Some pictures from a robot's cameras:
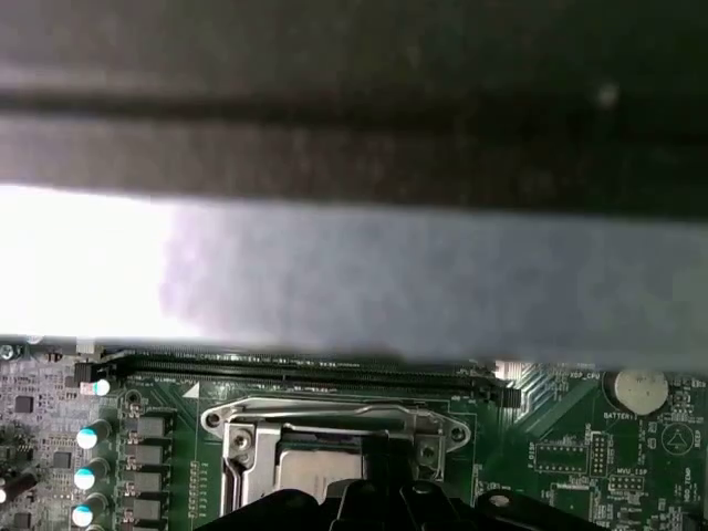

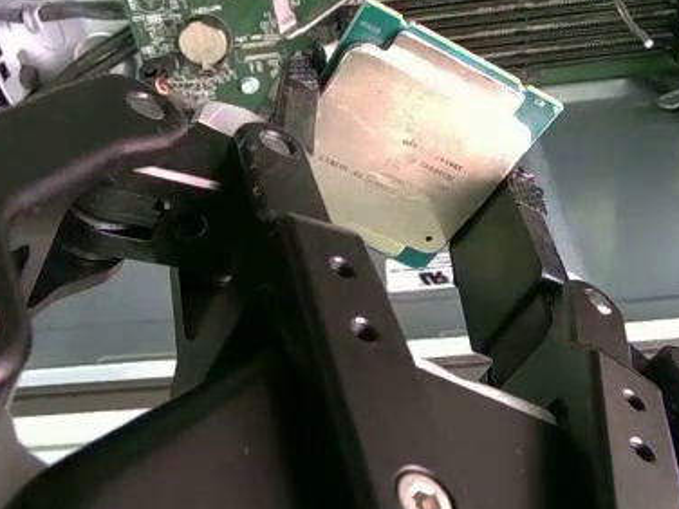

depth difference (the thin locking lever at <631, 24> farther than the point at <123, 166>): 18.0 cm
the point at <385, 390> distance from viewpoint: 7.5 cm
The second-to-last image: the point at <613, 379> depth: 16.2 cm
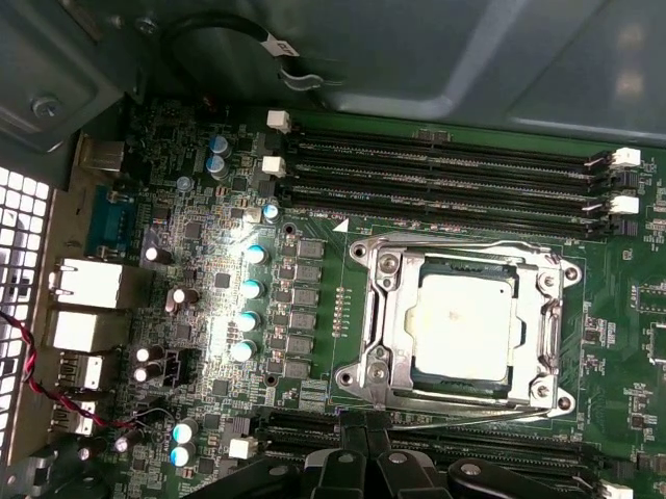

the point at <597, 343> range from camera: 17.9 cm
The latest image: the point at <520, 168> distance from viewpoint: 18.5 cm
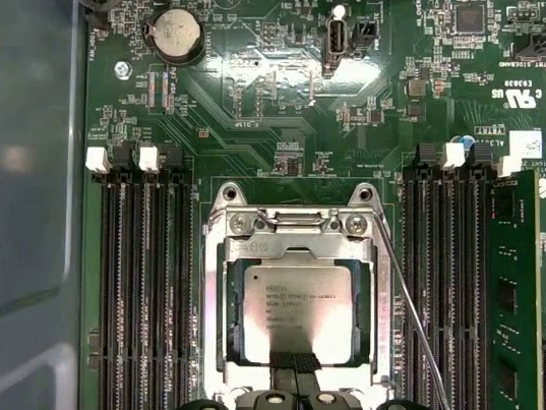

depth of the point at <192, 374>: 16.5 cm
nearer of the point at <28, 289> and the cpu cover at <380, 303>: the point at <28, 289>
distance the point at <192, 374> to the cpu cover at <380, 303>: 8.2 cm
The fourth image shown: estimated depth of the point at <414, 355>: 16.4 cm
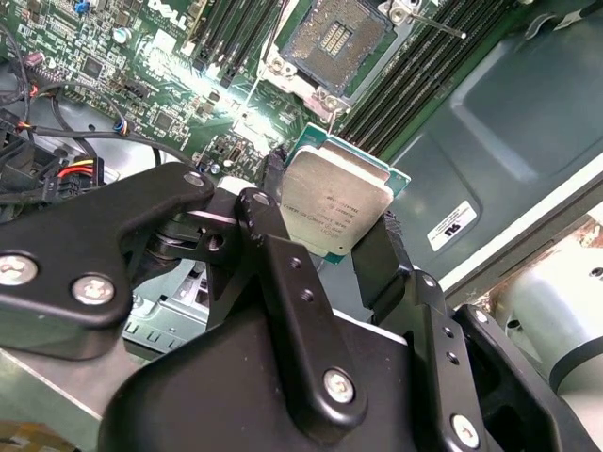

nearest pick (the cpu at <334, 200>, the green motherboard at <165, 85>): the cpu
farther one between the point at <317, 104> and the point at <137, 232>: the point at <317, 104>
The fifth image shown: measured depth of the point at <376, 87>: 26.7 cm
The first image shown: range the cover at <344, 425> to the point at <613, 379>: 10.2 cm
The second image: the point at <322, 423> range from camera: 7.2 cm
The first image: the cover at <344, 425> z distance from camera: 16.6 cm
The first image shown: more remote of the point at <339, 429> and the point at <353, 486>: the point at <339, 429>
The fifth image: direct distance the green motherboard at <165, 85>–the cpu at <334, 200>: 19.1 cm
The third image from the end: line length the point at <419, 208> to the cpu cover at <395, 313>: 4.7 cm
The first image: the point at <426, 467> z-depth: 16.2 cm
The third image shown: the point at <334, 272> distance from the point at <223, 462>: 9.1 cm
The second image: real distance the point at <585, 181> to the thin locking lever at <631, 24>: 7.5 cm
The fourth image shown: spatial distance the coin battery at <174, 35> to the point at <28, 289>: 11.1 cm
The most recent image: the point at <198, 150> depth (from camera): 29.9 cm
